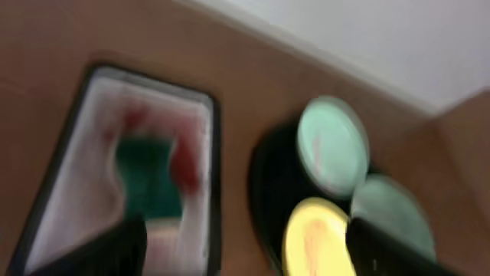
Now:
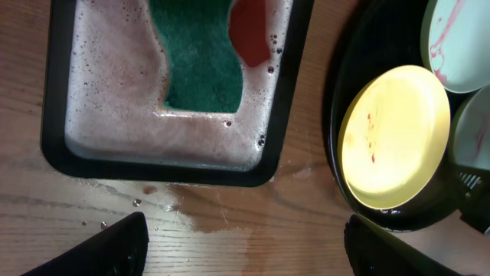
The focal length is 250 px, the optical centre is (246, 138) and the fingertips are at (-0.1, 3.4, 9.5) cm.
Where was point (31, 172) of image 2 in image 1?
out of view
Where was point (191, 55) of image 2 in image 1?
[142, 187]
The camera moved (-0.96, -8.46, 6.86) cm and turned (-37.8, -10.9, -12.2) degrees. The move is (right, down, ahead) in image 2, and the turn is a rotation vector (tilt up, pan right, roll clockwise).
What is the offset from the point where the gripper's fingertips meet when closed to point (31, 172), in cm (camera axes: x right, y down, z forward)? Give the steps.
In image 1: out of view, so can't triangulate
Estimated depth ≈ 20.4 cm
Right of the camera ≈ -17.9 cm
Down from the camera ≈ 2.8 cm
Offset = (right, down, depth) − fingertips = (-17.9, 2.8, 20.4) − (-0.1, 3.4, 9.5) = (-17.8, -0.6, 10.9) cm
Between the fingers? no
